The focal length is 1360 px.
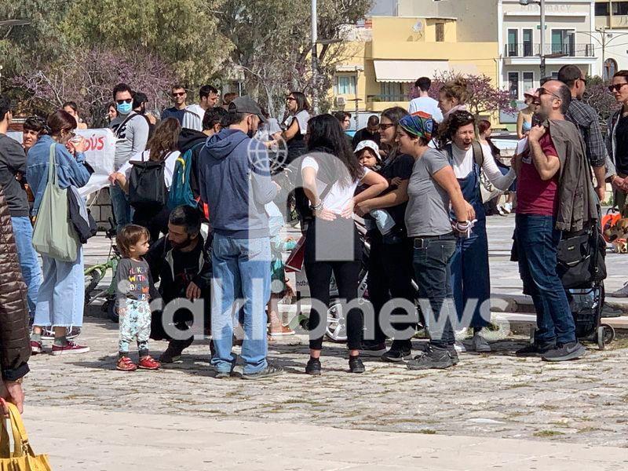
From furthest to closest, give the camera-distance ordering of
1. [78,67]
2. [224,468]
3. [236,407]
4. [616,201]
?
[78,67] → [616,201] → [236,407] → [224,468]

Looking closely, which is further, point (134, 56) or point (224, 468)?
point (134, 56)

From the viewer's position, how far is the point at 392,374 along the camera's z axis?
32.4 feet

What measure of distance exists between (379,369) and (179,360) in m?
1.67

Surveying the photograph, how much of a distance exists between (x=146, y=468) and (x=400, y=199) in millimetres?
4249

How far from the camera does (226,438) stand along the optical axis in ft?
23.9

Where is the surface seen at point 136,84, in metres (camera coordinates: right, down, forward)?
(-8.10, -6.91, 62.19)

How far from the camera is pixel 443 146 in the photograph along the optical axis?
35.2 ft

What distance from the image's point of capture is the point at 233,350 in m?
11.1

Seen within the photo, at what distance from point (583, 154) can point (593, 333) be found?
1474 millimetres

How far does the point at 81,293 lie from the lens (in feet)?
37.3

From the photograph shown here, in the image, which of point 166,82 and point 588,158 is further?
point 166,82

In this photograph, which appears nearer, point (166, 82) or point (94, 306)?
point (94, 306)

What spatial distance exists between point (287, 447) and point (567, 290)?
4215mm

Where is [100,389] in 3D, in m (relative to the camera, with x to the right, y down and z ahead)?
(-1.48, 1.06, 9.38)

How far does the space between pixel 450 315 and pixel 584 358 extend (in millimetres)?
1098

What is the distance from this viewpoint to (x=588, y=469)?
20.7 feet

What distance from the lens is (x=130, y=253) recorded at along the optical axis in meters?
10.4

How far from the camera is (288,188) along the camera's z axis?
450 inches

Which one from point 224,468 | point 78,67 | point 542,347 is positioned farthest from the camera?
point 78,67

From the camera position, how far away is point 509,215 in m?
31.2

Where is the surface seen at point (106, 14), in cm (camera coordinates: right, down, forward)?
(-966, -1028, 6325)

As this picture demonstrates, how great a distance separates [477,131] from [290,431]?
4502 millimetres
